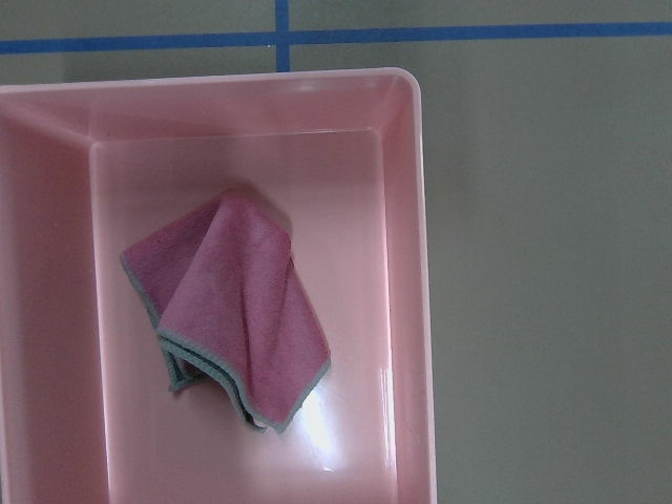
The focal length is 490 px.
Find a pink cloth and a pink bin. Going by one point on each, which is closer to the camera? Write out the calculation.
Pink cloth: pixel (215, 280), depth ≈ 32.1 cm
Pink bin: pixel (106, 162), depth ≈ 36.8 cm
Comparison: 32.1 < 36.8
Answer: pink cloth
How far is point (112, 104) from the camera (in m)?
0.29
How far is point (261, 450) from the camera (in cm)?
37.5
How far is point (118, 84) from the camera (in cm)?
26.9
